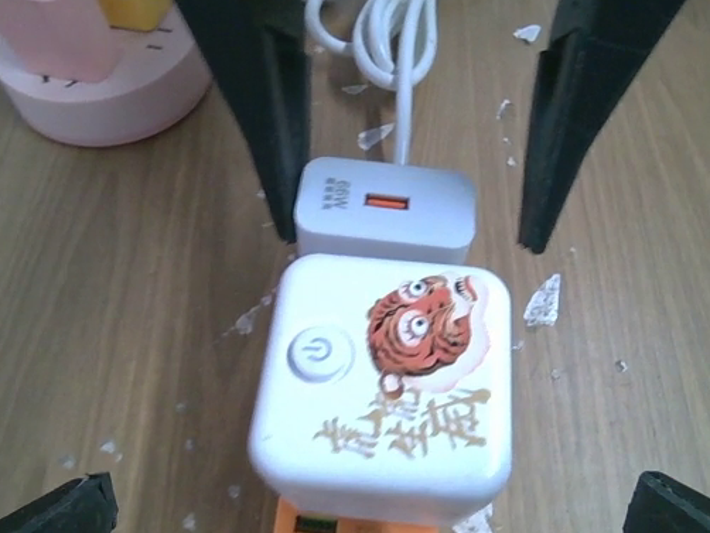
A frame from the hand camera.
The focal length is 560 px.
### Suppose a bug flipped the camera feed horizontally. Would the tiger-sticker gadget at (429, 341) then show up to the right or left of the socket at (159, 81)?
left

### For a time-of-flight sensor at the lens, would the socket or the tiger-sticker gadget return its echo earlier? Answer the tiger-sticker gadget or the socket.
the tiger-sticker gadget

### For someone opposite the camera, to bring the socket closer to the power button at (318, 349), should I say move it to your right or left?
left

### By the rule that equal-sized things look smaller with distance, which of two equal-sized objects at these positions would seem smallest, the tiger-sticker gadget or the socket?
the socket

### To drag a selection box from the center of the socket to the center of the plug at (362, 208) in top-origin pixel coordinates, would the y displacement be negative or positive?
positive

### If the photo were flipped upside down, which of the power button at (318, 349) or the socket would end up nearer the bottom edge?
the socket

